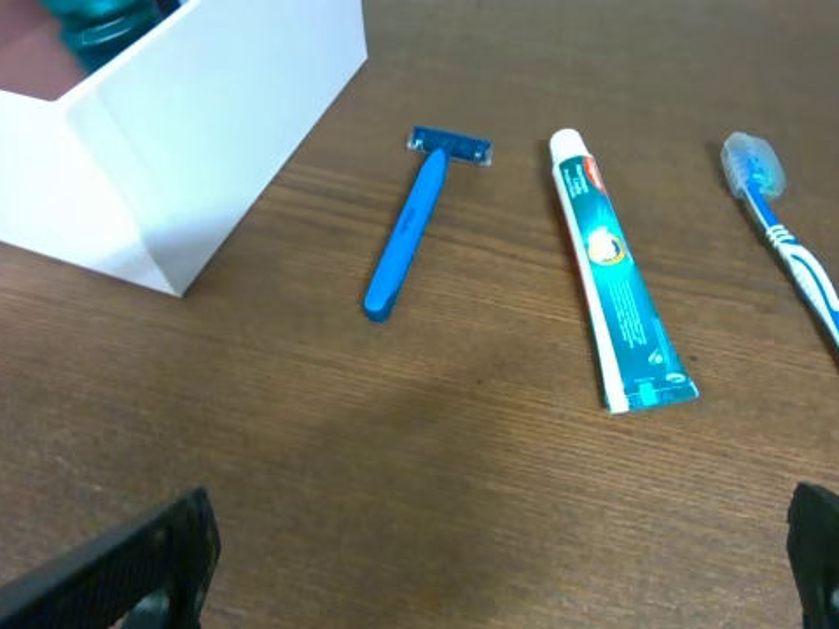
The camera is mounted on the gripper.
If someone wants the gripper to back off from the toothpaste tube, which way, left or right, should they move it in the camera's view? left
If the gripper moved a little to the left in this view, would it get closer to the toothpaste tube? no
